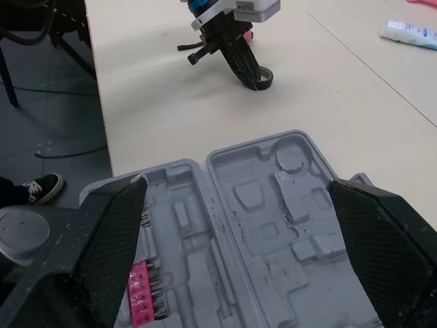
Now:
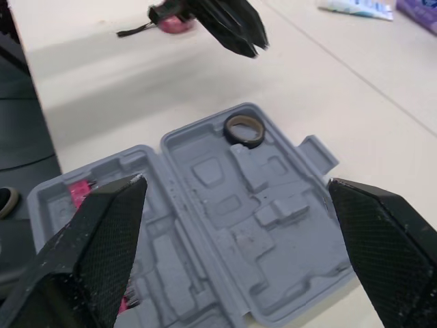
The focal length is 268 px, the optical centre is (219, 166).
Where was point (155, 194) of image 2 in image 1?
[194, 209]
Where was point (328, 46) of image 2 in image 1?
[387, 79]
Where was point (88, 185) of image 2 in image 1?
hidden
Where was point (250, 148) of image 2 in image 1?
[294, 177]
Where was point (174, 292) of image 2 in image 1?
[202, 311]
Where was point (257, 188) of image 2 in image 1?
[297, 219]
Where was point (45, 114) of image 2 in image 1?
[104, 115]
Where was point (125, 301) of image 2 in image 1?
[154, 311]
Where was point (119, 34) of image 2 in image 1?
[178, 48]
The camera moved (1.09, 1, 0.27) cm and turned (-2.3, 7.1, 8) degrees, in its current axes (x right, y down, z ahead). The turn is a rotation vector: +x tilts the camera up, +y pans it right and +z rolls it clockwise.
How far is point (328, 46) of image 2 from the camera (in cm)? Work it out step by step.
Match in image 1: (387, 79)
Lens distortion: small
With the camera's turn undone = (387, 79) rotated by (2.3, -7.1, -8) degrees = (333, 54)
Parallax in y = 54 - 46 = 8 px, too small to triangulate
Depth ~ 41.0 cm
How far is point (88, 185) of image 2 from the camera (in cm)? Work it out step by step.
Match in image 1: hidden, so can't triangulate
Depth ~ 25.4 cm
